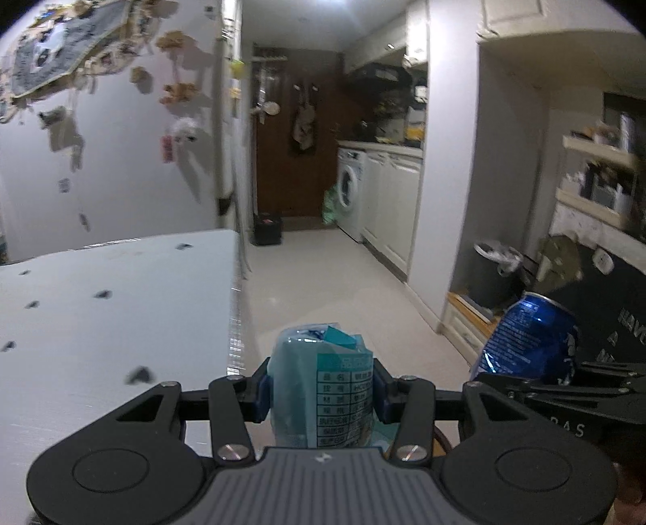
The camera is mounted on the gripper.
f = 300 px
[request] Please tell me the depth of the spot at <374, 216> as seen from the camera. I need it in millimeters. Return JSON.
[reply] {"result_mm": 2319}
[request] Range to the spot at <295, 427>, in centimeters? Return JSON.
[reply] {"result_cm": 10.8}
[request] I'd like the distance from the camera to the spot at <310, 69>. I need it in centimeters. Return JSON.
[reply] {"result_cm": 251.0}
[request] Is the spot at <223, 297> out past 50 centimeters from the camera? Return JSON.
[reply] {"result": false}
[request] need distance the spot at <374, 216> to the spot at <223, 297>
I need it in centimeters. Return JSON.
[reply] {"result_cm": 212.1}
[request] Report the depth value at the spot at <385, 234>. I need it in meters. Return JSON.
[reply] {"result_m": 2.173}
